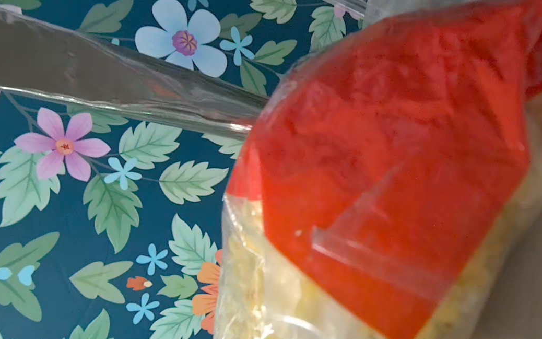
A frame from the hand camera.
<question>Tell me the distance from the viewpoint to point (153, 196).</question>
<answer>43.8 centimetres from the camera.</answer>
<question>Say the depth of point (6, 130).</question>
<answer>I'd say 41.3 centimetres.</answer>
<question>I'm wondering how far point (6, 130) is from point (225, 158).</question>
<answer>About 19.2 centimetres.</answer>
<question>How far away from the viewer does point (322, 152) sit?</question>
<answer>Estimated at 8.2 centimetres.</answer>
<question>how far away is point (489, 49) from the camera in this shot</question>
<answer>Point (489, 49) sits about 7.0 centimetres away.</answer>
<question>How much further away from here is point (225, 158) than point (397, 222)?</question>
<answer>38.0 centimetres, approximately.</answer>
<question>What is the Euclidean distance between point (397, 222) and point (153, 196)?</question>
<answer>About 39.7 centimetres apart.</answer>
